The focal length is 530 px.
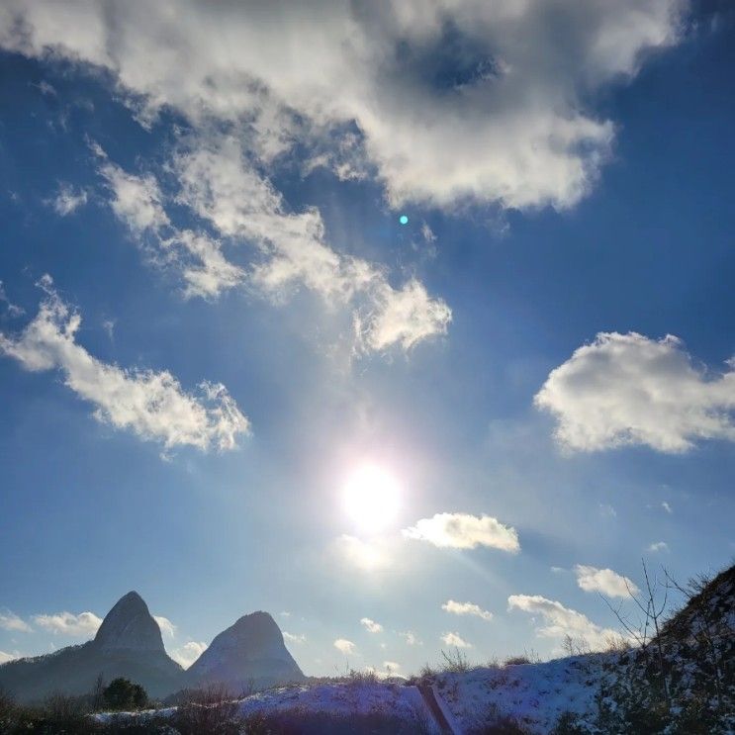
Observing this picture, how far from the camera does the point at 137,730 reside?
26.0 m

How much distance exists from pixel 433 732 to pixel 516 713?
14.9 feet

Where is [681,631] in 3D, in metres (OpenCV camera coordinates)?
(16.81, 14.16, 28.56)

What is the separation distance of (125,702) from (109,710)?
880 cm

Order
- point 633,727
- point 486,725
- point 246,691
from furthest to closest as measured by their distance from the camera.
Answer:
point 246,691 → point 486,725 → point 633,727

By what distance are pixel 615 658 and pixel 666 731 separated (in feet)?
26.0

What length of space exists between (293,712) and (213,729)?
14.6ft

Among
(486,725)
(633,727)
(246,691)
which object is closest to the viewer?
(633,727)

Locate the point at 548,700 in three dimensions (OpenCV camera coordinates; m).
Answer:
(9.76, 17.97, 28.72)

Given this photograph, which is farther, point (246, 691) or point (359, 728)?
point (246, 691)

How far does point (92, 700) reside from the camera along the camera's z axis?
4897 centimetres

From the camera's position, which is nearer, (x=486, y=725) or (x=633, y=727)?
(x=633, y=727)

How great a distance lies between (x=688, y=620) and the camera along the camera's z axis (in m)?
29.3

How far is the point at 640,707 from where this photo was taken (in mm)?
24859

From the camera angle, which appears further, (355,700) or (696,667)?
(355,700)

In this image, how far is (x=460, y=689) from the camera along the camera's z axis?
32594 millimetres

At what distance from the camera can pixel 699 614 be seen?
93.1 ft

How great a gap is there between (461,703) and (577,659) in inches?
292

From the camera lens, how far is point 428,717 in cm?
2998

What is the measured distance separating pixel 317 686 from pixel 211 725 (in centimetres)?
750

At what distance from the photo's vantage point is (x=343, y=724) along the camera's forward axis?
28.9 metres

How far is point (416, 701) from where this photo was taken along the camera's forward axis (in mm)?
31391

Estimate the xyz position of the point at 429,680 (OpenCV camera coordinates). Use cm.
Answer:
(403, 2021, 3444)
